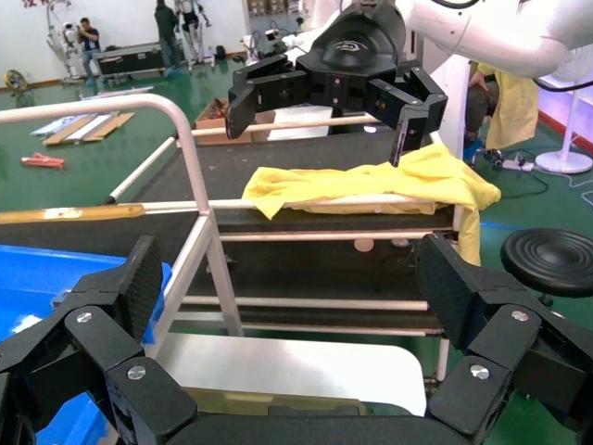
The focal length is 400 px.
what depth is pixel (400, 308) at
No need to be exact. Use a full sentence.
The z-distance from the camera to pixel (400, 308) is 144 centimetres.
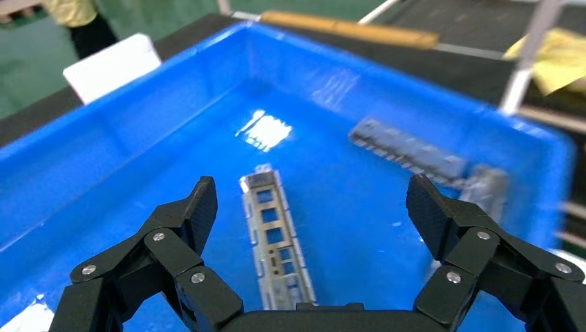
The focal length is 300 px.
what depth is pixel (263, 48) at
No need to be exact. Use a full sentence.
The z-distance from the camera to pixel (263, 48) is 37 centimetres.
